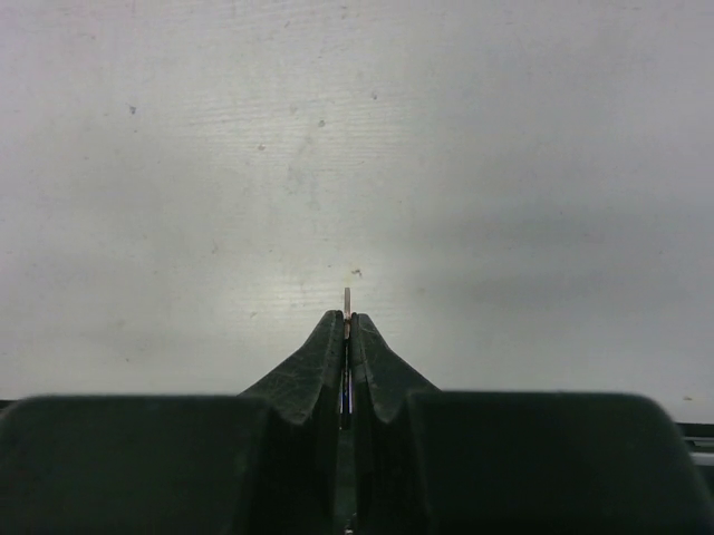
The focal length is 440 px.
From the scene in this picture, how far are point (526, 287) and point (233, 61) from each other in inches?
9.59

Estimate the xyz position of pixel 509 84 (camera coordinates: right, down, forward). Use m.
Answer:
(0.096, -0.113, 0.270)

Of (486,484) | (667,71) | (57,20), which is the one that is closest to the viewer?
(486,484)

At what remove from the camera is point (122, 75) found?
0.967 feet

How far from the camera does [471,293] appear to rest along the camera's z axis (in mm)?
298

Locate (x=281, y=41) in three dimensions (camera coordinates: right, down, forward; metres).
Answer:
(-0.047, -0.144, 0.280)

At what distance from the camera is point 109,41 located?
291 millimetres

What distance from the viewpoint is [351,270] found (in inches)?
11.97

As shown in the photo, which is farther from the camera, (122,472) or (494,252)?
(494,252)

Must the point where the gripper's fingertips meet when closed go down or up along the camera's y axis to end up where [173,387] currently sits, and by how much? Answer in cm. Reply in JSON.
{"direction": "down", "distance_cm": 7.5}

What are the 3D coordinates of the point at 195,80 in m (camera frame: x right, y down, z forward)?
(-0.106, -0.123, 0.290)

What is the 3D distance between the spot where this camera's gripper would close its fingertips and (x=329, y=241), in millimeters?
157

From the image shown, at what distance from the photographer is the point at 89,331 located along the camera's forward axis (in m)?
0.336

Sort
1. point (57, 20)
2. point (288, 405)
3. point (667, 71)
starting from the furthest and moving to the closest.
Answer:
1. point (57, 20)
2. point (667, 71)
3. point (288, 405)

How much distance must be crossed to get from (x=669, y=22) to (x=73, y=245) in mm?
419

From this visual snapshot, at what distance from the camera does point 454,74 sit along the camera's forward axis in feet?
0.893

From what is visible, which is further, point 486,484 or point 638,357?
point 638,357

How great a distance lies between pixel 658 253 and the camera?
27.9cm

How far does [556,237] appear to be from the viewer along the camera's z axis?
0.934 ft

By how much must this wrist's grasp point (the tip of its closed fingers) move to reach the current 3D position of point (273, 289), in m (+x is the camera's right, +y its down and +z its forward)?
(-0.055, -0.002, 0.164)

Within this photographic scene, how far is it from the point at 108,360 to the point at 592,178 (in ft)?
1.218

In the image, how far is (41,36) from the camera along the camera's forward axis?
0.296m

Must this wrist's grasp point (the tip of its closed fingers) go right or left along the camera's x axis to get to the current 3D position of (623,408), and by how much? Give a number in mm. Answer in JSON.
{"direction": "right", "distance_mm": 23}

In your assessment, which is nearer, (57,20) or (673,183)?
(673,183)

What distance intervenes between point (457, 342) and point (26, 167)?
0.335m

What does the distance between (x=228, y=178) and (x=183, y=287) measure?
0.284 ft

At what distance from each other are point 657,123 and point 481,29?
0.399 feet
